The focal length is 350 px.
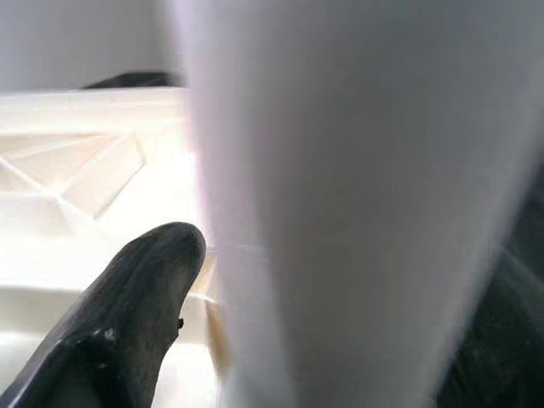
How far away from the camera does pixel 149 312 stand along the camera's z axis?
2.63 inches

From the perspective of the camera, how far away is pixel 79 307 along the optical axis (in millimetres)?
62

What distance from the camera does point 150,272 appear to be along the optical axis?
71mm

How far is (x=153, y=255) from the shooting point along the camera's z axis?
0.074 m

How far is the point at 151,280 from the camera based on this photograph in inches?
2.74

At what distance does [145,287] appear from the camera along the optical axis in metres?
0.068

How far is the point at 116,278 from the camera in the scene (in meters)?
0.067

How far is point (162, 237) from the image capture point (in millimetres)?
81

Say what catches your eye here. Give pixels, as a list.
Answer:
- leg (357, 213)
